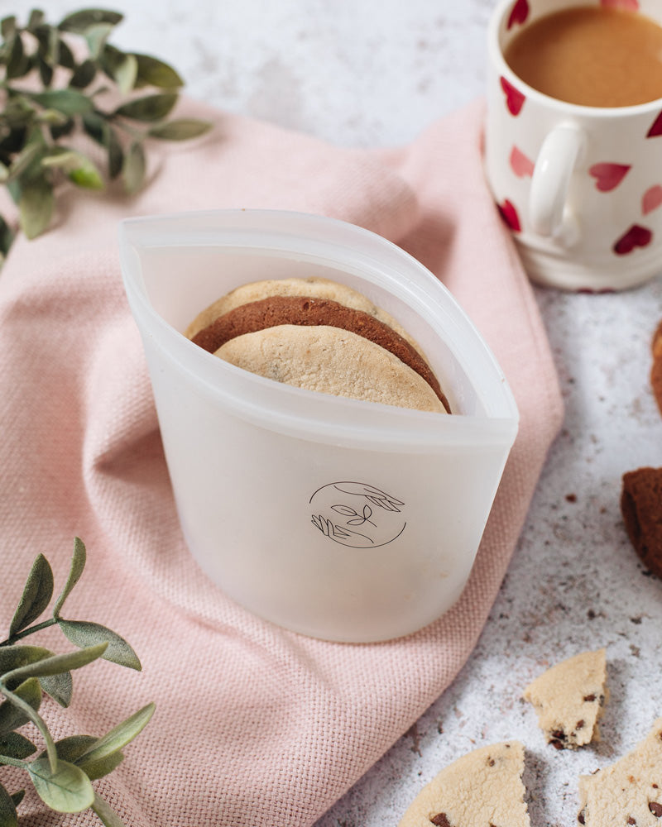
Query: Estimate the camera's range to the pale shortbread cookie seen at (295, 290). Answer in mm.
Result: 466 millimetres
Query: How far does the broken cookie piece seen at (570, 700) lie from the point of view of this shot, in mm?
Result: 476 millimetres
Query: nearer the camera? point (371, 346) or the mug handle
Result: Point (371, 346)
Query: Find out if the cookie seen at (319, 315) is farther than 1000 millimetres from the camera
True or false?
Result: False
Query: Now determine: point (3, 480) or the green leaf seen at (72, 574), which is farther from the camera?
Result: Point (3, 480)
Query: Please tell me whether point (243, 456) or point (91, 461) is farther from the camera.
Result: Point (91, 461)
